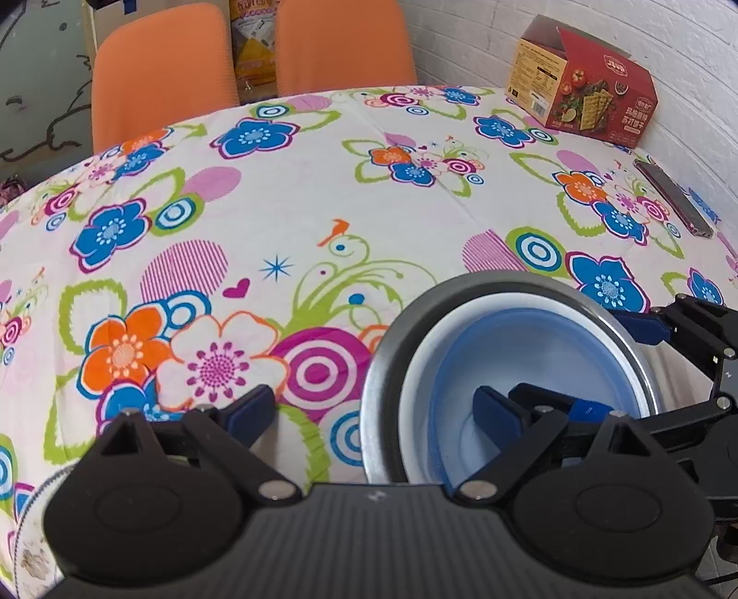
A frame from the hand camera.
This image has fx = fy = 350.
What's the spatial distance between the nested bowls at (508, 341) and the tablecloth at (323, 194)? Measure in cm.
~17.5cm
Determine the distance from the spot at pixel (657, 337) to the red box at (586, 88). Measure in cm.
~38.6cm
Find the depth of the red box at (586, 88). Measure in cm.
~33.6cm
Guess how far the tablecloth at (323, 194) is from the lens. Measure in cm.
~24.6cm
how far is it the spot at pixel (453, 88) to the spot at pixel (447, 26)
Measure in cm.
~57.0cm
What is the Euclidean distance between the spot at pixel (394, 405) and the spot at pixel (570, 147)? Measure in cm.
~43.0cm
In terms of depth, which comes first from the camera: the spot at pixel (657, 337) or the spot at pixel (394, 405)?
The spot at pixel (394, 405)
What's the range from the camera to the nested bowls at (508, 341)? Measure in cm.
~14.0cm
